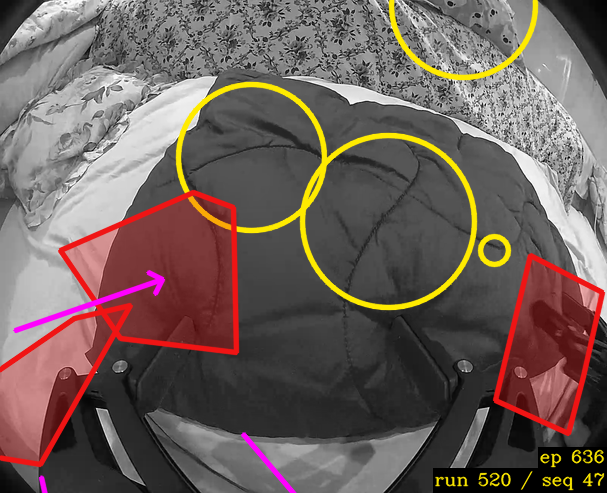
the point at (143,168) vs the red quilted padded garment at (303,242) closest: The red quilted padded garment at (303,242)
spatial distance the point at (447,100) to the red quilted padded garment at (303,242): 61.3 centimetres
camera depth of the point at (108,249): 18.8 centimetres
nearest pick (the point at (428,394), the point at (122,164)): The point at (428,394)
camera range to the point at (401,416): 8.3 centimetres
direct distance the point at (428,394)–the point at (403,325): 3.2 centimetres
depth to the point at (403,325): 8.5 centimetres
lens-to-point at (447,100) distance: 40.5 centimetres
